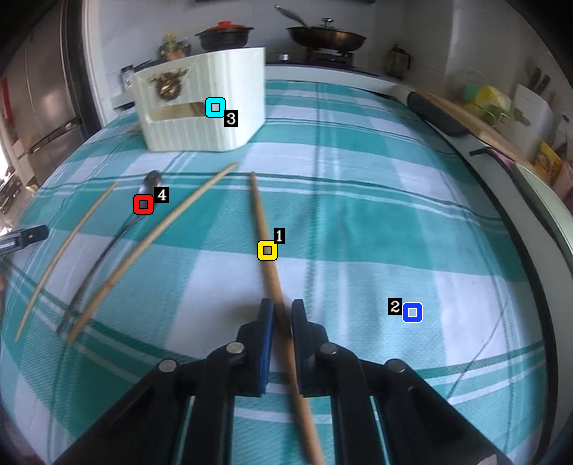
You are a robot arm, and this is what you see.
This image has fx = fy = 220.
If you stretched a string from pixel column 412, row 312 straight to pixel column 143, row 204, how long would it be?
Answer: 23.6 cm
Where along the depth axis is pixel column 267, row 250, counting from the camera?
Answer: 15.2 cm
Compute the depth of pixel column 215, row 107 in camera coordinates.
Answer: 19.5 cm
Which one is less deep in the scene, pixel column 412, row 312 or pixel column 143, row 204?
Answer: Pixel column 412, row 312
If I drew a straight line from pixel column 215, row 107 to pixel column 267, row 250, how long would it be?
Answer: 17.1 cm
